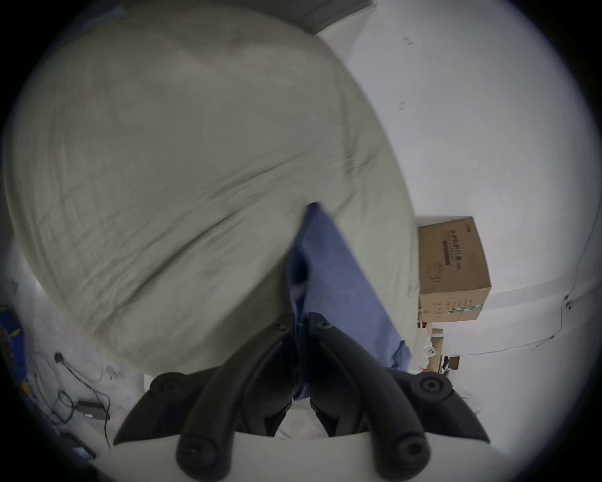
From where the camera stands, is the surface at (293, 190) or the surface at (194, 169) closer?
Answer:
The surface at (194, 169).
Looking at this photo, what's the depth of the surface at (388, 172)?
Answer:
60.4 cm.
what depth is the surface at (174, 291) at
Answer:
8.9 cm.
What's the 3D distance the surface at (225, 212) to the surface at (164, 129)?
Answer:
8.3 cm.
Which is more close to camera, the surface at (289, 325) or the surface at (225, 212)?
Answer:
The surface at (289, 325).
